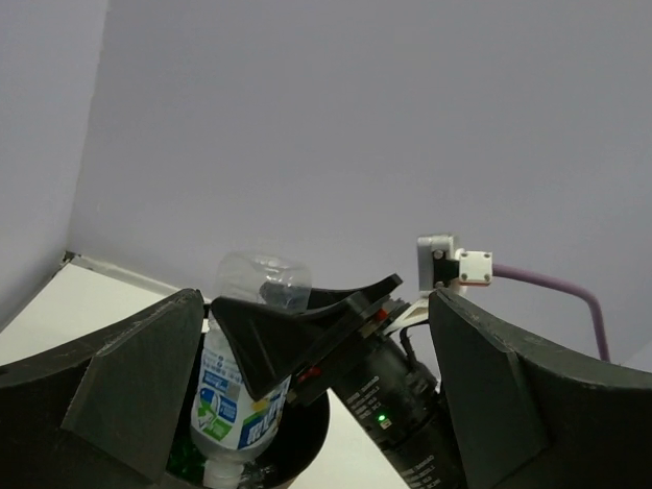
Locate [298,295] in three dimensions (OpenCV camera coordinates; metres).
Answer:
(-0.022, 0.041, 0.329)

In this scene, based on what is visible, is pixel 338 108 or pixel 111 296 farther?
pixel 111 296

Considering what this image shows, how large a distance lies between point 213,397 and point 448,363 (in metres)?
0.22

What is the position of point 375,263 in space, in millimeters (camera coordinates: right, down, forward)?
(93, 36, 773)

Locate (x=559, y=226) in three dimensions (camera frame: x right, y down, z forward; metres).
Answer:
(0.428, -0.032, 0.736)

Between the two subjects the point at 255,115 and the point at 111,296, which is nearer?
the point at 255,115

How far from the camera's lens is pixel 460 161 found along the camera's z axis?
673mm

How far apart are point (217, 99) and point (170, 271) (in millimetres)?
340

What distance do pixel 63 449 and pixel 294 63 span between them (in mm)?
605

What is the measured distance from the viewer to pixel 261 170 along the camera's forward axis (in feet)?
2.23

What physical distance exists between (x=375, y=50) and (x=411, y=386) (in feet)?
1.62

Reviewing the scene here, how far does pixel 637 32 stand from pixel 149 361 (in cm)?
75.7

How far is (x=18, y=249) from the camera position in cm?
57.4

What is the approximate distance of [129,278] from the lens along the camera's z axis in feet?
2.48

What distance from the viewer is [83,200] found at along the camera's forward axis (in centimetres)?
70.3

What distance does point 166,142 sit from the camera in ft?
2.15

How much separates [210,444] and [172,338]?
0.23 metres

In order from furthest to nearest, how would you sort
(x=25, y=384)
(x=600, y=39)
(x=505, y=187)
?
(x=505, y=187), (x=600, y=39), (x=25, y=384)

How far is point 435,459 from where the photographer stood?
0.809 feet

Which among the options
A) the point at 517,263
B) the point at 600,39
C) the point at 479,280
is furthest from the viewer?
the point at 517,263

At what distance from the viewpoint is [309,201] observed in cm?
70.9

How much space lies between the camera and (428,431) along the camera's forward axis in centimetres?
24.9

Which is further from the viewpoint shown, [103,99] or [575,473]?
[103,99]
